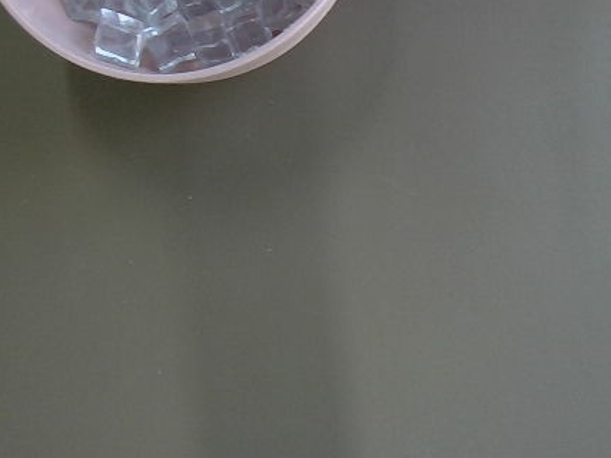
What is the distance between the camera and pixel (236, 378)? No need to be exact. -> 40cm
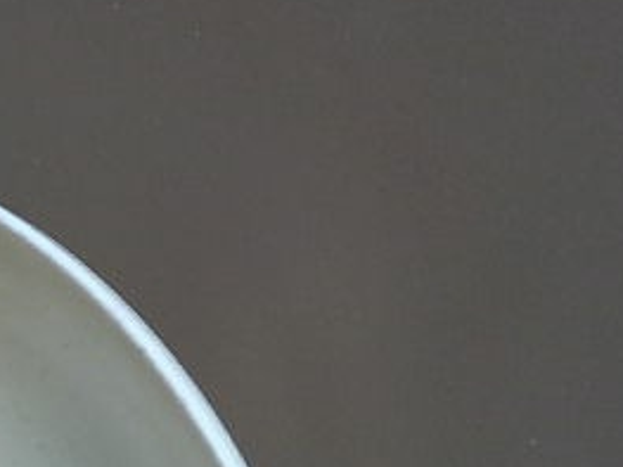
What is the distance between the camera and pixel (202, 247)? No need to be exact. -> 33cm
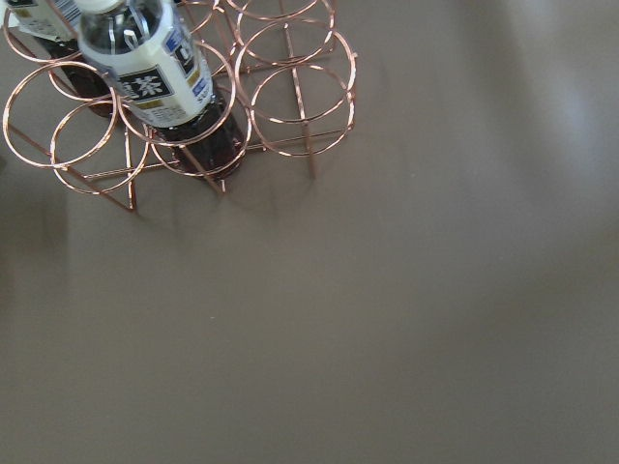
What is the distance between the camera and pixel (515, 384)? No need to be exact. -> 38cm
